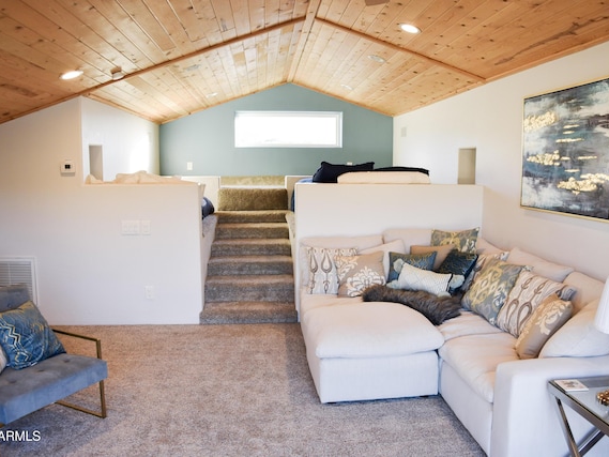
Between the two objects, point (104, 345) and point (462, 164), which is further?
point (462, 164)

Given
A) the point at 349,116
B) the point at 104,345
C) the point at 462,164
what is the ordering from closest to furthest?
the point at 104,345 < the point at 462,164 < the point at 349,116

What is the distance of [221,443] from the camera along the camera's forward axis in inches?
104

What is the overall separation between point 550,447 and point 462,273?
1.64 meters

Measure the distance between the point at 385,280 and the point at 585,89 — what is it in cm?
190

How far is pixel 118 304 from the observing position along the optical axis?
466 cm

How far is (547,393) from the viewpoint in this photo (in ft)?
7.49

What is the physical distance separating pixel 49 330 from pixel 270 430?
1.42 metres

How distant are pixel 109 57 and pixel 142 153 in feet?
10.1

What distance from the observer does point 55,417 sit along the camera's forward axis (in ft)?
9.52

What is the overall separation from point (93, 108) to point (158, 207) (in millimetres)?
1131

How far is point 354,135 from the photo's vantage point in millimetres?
7990

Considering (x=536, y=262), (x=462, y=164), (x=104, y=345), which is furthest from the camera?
(x=462, y=164)

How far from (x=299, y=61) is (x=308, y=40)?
3.65 ft

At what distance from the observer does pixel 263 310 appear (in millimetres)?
4697

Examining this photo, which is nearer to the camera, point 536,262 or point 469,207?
point 536,262

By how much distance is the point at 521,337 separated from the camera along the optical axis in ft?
9.14

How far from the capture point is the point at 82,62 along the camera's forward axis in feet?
11.7

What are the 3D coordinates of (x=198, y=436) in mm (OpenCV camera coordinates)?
(-562, 1102, 2721)

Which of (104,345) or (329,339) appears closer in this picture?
(329,339)

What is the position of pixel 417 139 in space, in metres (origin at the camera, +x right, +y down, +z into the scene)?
(1.49, -1.17, 6.72)

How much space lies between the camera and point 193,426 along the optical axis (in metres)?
2.83

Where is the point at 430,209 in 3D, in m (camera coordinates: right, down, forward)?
(1.15, -0.17, 4.65)
